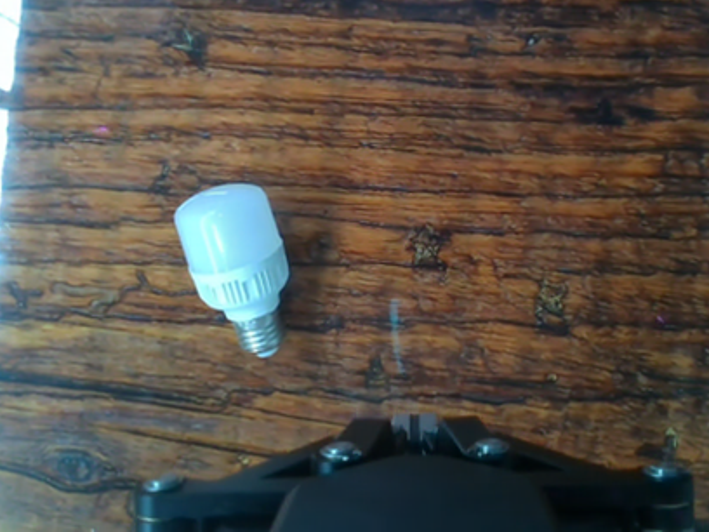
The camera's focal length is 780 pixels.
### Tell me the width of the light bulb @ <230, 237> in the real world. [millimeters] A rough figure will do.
Approximately 46 mm.

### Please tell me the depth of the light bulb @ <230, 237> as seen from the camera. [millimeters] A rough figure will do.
Approximately 396 mm.

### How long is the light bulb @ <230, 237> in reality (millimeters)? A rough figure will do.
Approximately 97 mm.

